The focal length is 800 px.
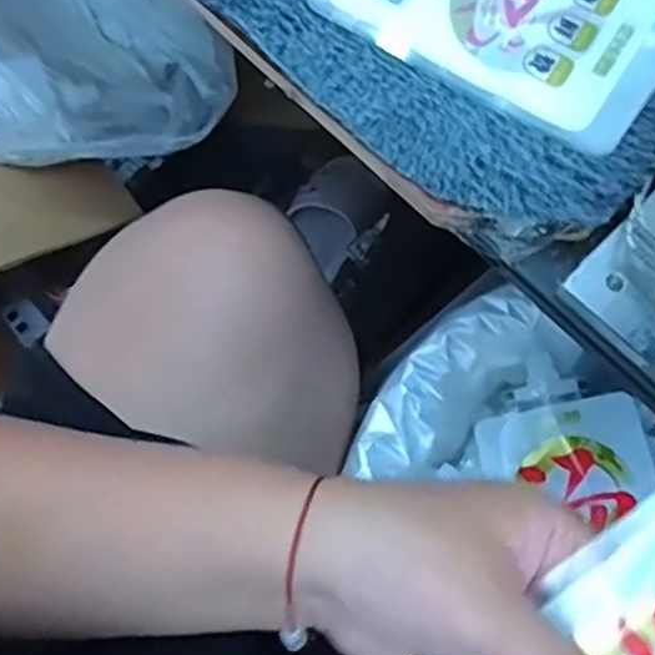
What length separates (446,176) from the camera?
0.401m

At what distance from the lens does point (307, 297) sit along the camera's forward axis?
1.669 ft

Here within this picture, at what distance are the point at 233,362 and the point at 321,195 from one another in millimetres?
526

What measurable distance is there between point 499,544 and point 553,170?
19.3cm

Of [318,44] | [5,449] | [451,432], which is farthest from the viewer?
[451,432]

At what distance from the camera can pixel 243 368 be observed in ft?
1.553

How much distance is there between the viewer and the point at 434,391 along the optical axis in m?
0.538

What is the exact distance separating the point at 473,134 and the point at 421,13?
7.7 cm

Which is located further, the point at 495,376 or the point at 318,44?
the point at 495,376

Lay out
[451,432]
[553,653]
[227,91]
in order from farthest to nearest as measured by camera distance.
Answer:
[227,91], [451,432], [553,653]

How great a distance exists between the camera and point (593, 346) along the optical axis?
407mm

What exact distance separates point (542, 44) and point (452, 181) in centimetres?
9.5

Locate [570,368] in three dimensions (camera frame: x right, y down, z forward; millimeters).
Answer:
(167, 27, 543)

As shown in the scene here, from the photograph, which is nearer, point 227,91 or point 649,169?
point 649,169

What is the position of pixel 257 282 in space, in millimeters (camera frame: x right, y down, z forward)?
(-42, -28, 485)

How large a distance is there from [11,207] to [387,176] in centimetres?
55.9

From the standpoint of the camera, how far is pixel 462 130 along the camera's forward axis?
41.0 centimetres

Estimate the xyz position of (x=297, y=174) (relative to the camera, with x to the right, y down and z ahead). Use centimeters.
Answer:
(-3.9, -20.2, 103.2)

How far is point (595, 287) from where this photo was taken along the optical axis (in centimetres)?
38.3

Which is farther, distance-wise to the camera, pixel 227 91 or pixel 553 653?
pixel 227 91

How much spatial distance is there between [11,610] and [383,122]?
280mm

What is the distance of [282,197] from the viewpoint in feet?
3.429

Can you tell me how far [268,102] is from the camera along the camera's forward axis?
0.998 metres
